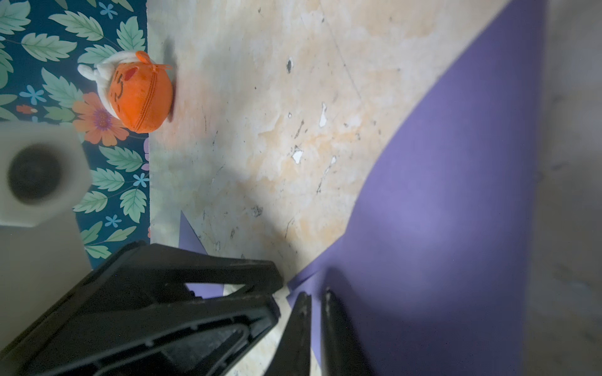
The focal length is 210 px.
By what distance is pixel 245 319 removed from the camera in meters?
0.080

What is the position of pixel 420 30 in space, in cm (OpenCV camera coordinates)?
(3.3, -4.3, 6.4)

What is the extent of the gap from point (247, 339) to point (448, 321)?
7.2cm

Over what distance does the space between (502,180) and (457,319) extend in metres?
0.038

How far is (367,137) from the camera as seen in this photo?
0.077m

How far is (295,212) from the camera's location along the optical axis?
4.17 inches

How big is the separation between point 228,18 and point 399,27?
0.137m

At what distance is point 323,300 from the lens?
8.8 cm

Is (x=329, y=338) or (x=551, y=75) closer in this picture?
(x=551, y=75)

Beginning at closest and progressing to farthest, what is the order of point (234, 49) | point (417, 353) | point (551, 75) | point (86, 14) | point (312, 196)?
point (551, 75) → point (417, 353) → point (312, 196) → point (234, 49) → point (86, 14)

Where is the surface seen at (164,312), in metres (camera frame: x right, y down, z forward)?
(-0.052, 0.043, 0.074)

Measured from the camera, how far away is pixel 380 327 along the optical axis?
0.249 feet

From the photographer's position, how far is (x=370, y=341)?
79mm

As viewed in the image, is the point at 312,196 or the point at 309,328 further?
the point at 312,196

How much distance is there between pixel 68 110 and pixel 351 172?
0.657 meters

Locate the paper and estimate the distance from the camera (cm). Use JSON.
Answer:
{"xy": [440, 195], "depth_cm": 6.1}

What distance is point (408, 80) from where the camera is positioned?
2.62 inches

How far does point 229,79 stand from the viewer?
0.152 meters
